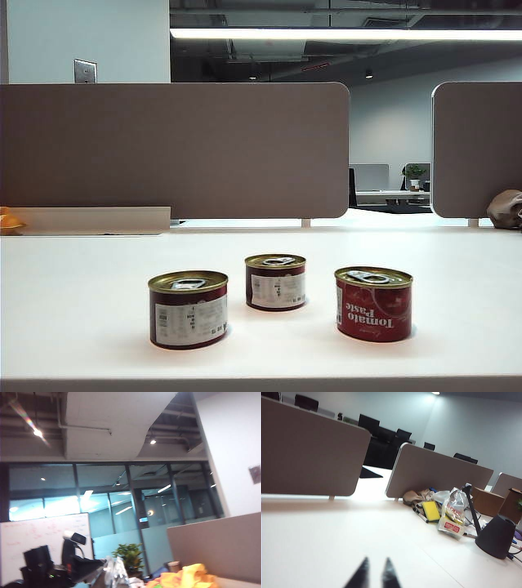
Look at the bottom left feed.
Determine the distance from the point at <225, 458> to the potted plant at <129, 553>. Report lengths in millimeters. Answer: 2172 millimeters or so.
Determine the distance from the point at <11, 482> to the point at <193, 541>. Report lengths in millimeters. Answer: 2928 millimeters or so.
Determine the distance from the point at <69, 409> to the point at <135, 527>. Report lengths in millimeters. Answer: 2568 millimeters or so.
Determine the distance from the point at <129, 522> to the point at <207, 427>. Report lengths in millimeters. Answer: 2274 millimeters or so.
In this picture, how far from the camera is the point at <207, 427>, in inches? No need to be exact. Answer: 113 inches.
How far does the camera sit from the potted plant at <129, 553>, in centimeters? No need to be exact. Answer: Estimated at 113 centimeters.
